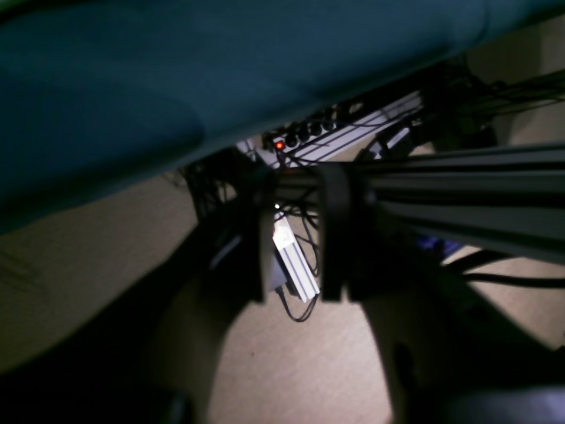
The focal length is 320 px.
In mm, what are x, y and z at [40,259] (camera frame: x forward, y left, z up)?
(787, 562, -111)

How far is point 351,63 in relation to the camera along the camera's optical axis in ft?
0.570

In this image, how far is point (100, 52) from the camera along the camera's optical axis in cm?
14.0

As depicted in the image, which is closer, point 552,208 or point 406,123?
point 552,208

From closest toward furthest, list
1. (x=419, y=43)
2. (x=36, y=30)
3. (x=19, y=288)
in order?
(x=36, y=30), (x=419, y=43), (x=19, y=288)

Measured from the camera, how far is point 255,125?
0.562 feet

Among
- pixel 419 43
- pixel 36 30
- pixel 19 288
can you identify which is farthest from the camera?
pixel 19 288

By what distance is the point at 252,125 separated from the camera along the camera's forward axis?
0.170 m

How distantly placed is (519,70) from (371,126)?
30.74 inches

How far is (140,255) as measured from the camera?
847 mm

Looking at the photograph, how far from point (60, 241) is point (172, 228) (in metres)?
0.248

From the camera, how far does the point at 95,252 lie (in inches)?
32.19

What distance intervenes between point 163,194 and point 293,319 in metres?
0.502

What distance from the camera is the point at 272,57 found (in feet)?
0.524

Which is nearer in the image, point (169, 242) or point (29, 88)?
point (29, 88)

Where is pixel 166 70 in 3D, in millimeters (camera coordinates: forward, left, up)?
(148, 51, 63)

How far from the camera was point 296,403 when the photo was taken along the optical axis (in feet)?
3.187

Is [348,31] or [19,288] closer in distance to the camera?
[348,31]

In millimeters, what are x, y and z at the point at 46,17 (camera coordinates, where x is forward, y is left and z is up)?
(135, 94, 78)

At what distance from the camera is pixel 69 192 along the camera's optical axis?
147 mm

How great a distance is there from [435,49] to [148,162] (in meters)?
0.185

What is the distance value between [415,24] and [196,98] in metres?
0.134

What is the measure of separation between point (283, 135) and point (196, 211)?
322 mm
